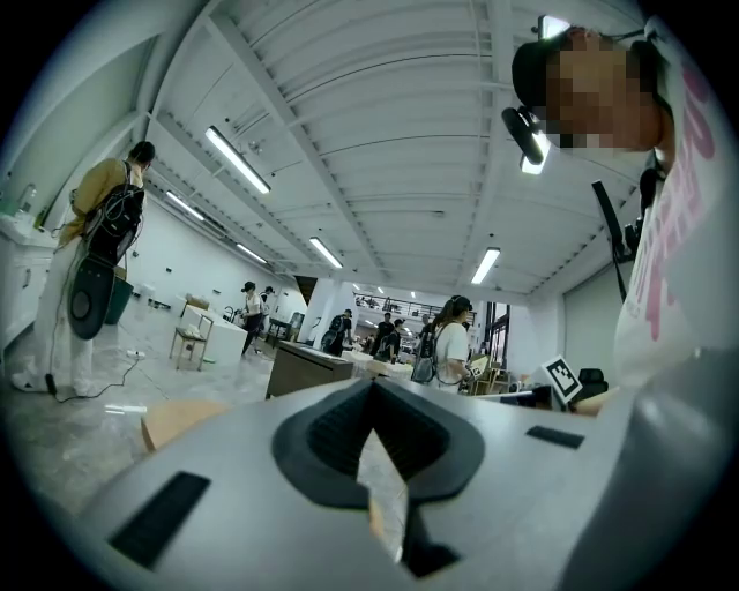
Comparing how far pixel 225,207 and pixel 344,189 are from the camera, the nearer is pixel 344,189.
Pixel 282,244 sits 400 cm from the camera.
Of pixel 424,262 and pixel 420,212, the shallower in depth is pixel 420,212.
